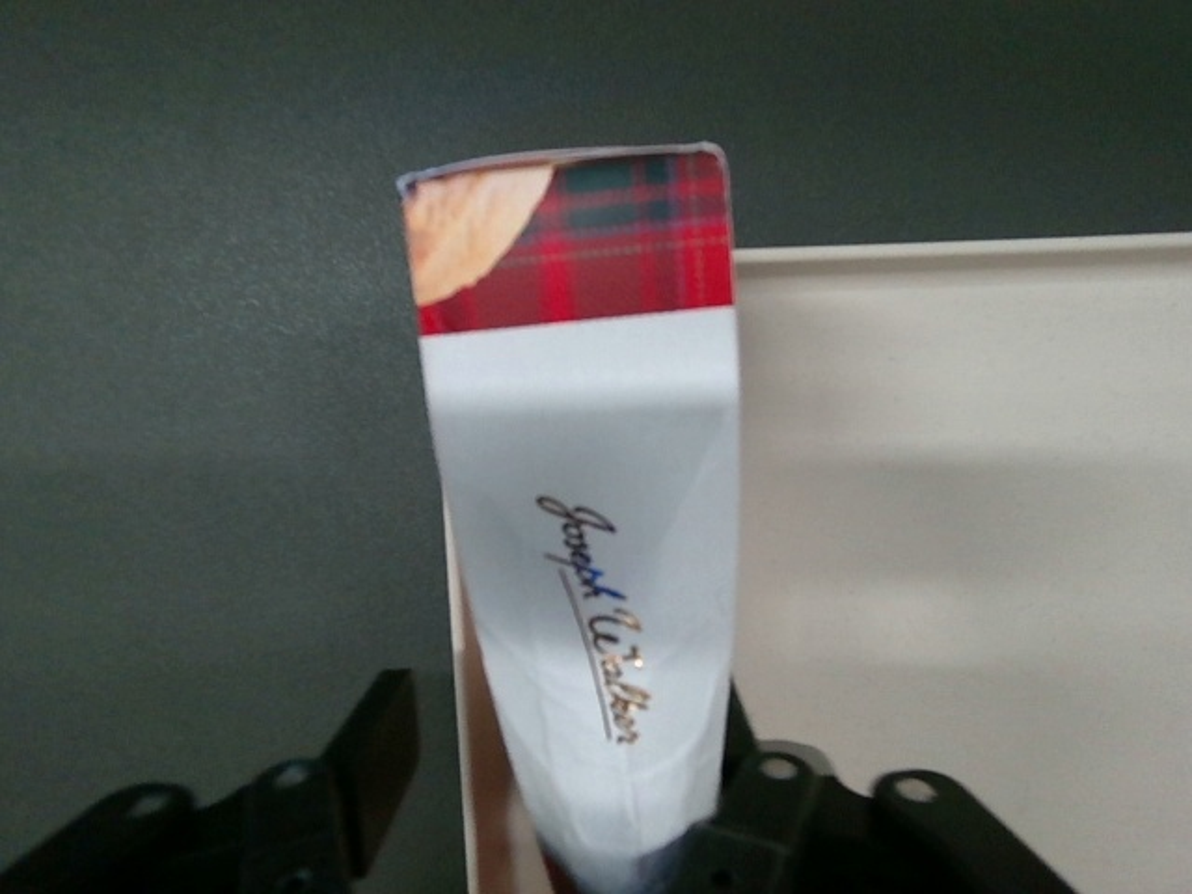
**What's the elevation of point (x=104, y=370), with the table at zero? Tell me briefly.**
Its height is 0.0 centimetres.

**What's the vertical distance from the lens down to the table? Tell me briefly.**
It's 18.4 centimetres up.

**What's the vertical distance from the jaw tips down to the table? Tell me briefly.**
I'd estimate 2.6 centimetres.

